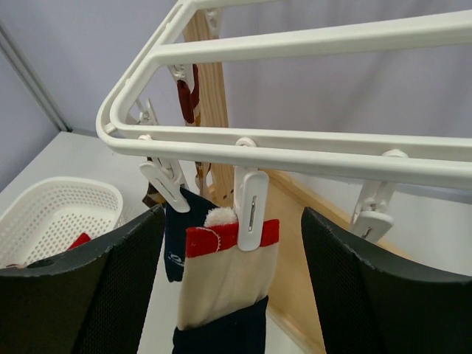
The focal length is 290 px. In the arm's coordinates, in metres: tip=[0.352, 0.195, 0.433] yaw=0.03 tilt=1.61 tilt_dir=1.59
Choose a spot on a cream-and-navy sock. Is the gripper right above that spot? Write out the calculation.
Cream-and-navy sock: at (222, 283)
Where the gripper would land: (232, 217)
Error right in the image ≈ -0.008 m
Error up in the image ≈ -0.024 m
Image right, in the arm's axes = (cos(yaw), sin(yaw)) = (cos(0.03), sin(0.03)) = (1.000, 0.030)
Image up, in the arm's axes = (-sin(yaw), cos(yaw)) = (-0.030, 1.000)
Move = error right * image right + error up * image up = -0.008 * (1.000, 0.030) + (-0.024) * (-0.030, 1.000) = (-0.007, -0.024) m
Goal = tip + move = (0.352, 0.195) + (-0.007, -0.024) = (0.345, 0.171) m
Distance to move = sqrt((-0.007)^2 + (-0.024)^2) = 0.025 m
Lined up (within 0.02 m)? 0.025 >= 0.02, so no
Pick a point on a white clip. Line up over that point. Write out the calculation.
White clip: at (250, 210)
Where the gripper would land: (232, 217)
Error right in the image ≈ 0.010 m
Error up in the image ≈ 0.002 m
Image right, in the arm's axes = (cos(yaw), sin(yaw)) = (cos(0.03), sin(0.03)) = (1.000, 0.030)
Image up, in the arm's axes = (-sin(yaw), cos(yaw)) = (-0.030, 1.000)
Move = error right * image right + error up * image up = 0.010 * (1.000, 0.030) + 0.002 * (-0.030, 1.000) = (0.010, 0.002) m
Goal = tip + move = (0.352, 0.195) + (0.010, 0.002) = (0.362, 0.197) m
Distance to move = sqrt(0.010^2 + 0.002^2) = 0.010 m
Lined up already (within 0.02 m)? 0.010 < 0.02, so yes
